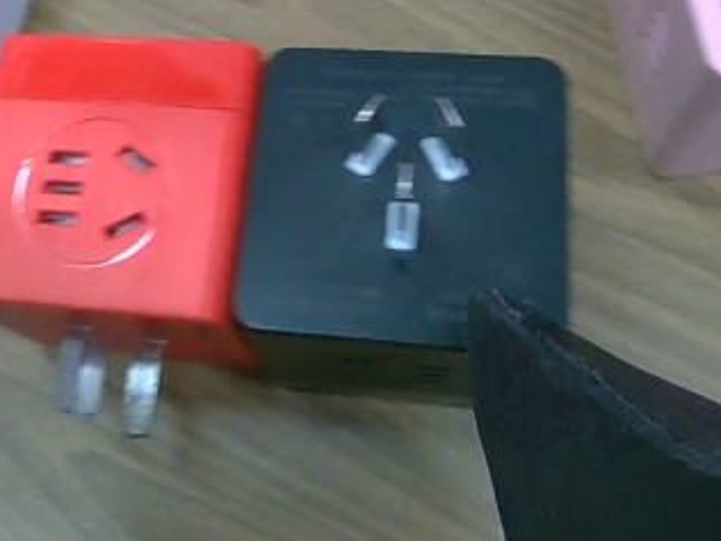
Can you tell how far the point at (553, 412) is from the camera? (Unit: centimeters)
11.3 cm

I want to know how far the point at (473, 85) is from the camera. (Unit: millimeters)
173 mm

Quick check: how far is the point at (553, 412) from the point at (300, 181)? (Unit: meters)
0.074 m

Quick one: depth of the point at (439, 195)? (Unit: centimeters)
16.7 cm

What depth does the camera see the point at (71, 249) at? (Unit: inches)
6.6 in

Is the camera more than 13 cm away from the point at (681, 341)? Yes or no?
yes

